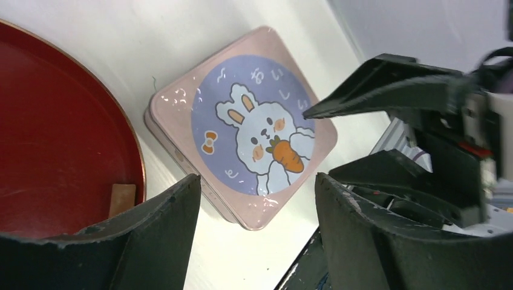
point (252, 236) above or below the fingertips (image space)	below
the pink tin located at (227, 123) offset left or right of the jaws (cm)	left: 3.4
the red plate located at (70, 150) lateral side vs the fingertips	left
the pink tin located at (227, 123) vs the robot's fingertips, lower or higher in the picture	higher
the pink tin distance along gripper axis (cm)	11.9
